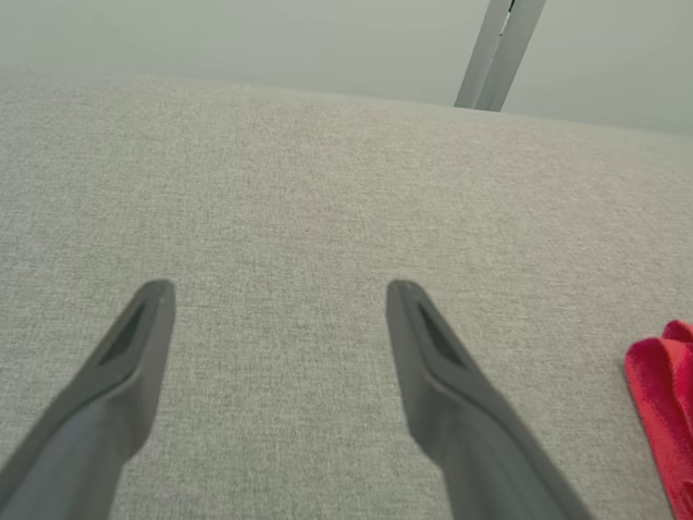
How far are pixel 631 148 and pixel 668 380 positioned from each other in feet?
0.944

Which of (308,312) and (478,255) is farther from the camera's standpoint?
(478,255)

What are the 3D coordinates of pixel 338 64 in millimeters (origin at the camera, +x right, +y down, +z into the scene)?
(-12, -273, 748)

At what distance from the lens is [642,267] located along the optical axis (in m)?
0.307

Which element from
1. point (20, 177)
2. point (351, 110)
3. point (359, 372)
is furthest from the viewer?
point (351, 110)

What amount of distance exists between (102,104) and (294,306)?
228mm

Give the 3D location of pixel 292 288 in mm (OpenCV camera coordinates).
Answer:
(-24, 13, 235)

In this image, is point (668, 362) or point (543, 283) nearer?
point (668, 362)

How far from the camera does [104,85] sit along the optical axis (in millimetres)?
380

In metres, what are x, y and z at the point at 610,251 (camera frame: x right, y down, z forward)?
(0.143, -0.004, 0.313)

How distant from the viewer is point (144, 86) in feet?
1.268

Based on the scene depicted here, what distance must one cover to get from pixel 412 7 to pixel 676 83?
1.377 feet

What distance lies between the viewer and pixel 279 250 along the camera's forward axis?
253mm

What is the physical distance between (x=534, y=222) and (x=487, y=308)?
90 millimetres

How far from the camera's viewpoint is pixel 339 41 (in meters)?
0.729

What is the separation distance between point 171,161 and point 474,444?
0.876ft

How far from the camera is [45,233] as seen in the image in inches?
9.06

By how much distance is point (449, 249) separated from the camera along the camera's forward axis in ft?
0.928

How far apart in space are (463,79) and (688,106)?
13.91 inches

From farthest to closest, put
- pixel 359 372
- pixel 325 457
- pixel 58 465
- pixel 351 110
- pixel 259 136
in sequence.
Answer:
1. pixel 351 110
2. pixel 259 136
3. pixel 359 372
4. pixel 325 457
5. pixel 58 465

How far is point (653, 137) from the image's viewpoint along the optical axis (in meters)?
0.514

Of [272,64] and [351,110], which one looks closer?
[351,110]

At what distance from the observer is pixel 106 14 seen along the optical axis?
0.650 meters
